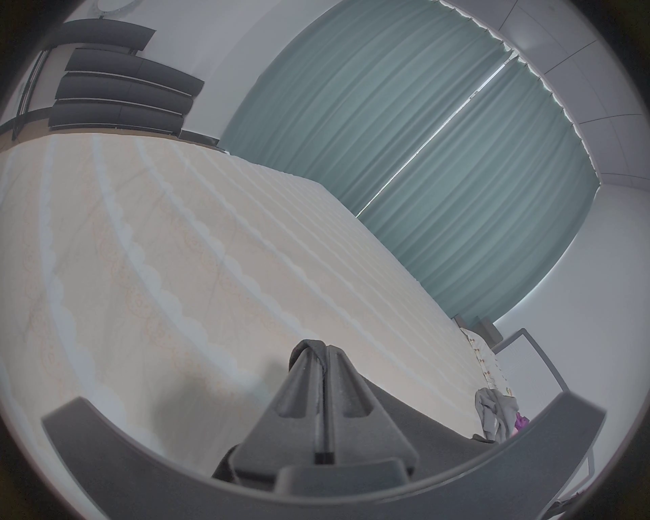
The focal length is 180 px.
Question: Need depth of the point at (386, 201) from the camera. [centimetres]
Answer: 130cm

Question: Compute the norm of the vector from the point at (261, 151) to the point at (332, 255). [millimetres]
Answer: 1632mm

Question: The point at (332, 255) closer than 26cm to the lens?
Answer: No

